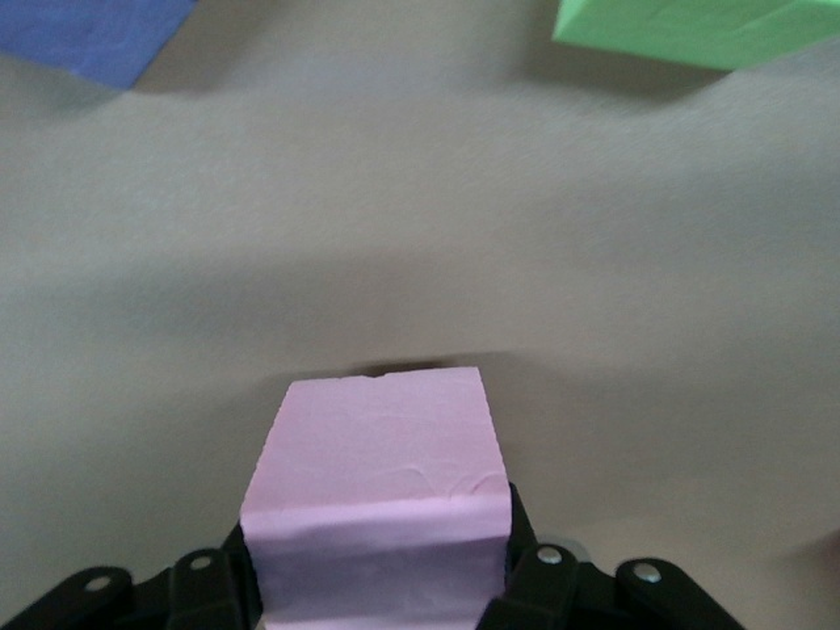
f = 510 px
Prompt: In the camera view, does sliding the pink block @ (377, 504) toward the green block @ (713, 33) mean moving it left or right?
Response: right

Prompt: From the camera's perspective, should a hand pushing the green block @ (713, 33) sideways toward the gripper start on its left or right side?
Response: right

Prompt: Of the purple-blue block @ (103, 40) or the pink block @ (377, 504), which would a right-moving sweep hit last?
Response: the pink block

